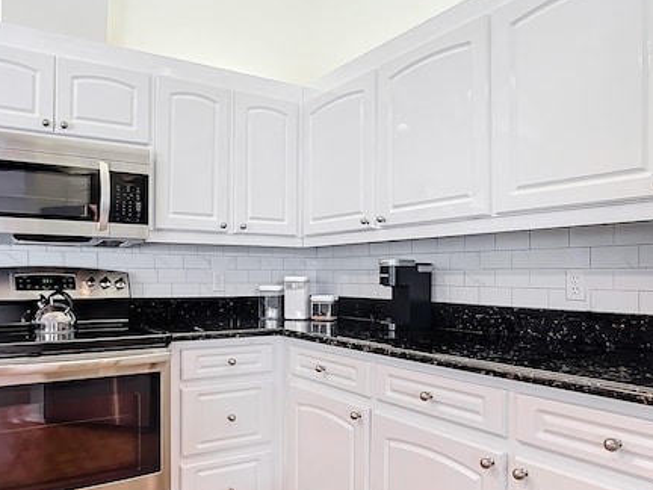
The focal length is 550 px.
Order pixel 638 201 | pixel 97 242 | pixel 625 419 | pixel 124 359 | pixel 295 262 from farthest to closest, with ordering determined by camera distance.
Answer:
pixel 295 262
pixel 97 242
pixel 124 359
pixel 638 201
pixel 625 419

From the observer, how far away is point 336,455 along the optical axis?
2149 mm

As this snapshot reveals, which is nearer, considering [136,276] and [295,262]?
[136,276]

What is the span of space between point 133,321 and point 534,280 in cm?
182

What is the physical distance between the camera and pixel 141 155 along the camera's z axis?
2359 mm

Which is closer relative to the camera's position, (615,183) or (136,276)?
(615,183)

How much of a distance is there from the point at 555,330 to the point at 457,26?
3.84 ft

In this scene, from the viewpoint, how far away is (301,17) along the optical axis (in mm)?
3543

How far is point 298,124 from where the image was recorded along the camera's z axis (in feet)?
9.47

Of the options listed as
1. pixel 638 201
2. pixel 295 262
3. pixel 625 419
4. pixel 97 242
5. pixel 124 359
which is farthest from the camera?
pixel 295 262

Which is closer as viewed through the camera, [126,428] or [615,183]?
[615,183]

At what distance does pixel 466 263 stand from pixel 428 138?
2.01 feet

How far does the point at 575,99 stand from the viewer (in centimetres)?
172

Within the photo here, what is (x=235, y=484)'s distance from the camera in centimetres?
236

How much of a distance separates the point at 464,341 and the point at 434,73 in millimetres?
1023

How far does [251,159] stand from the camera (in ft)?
8.94

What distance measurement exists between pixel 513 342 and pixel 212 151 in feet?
5.11

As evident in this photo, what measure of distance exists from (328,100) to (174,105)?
0.74m

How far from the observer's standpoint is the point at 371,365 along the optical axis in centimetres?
199

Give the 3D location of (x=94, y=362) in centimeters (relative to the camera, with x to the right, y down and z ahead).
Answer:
(-87, 44, 197)

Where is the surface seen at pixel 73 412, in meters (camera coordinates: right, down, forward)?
(-0.94, 0.62, 1.93)

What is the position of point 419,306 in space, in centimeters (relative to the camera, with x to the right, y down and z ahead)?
(41, 28, 251)

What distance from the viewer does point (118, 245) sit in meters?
2.55
